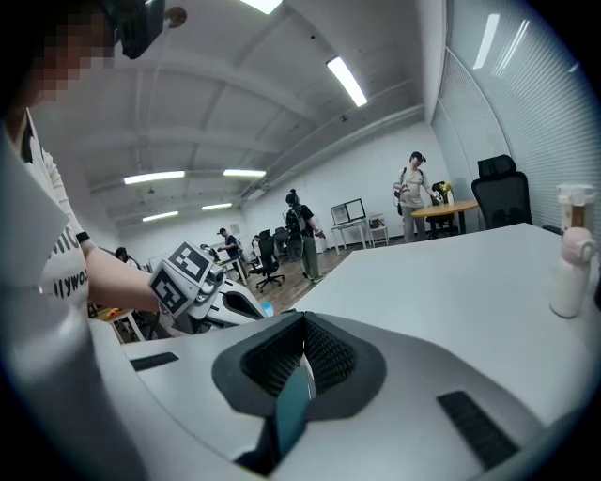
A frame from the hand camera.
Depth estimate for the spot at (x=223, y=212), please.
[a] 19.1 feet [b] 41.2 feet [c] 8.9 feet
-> [a]
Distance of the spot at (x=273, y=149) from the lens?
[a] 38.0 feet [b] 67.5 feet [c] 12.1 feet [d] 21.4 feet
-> [c]
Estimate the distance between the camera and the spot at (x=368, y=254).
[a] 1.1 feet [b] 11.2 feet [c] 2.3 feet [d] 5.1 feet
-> [c]
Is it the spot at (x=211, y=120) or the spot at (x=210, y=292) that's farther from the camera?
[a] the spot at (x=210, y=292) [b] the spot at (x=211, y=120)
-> [b]
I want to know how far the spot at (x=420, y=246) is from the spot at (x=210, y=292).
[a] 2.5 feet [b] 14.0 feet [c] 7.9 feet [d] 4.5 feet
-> [a]
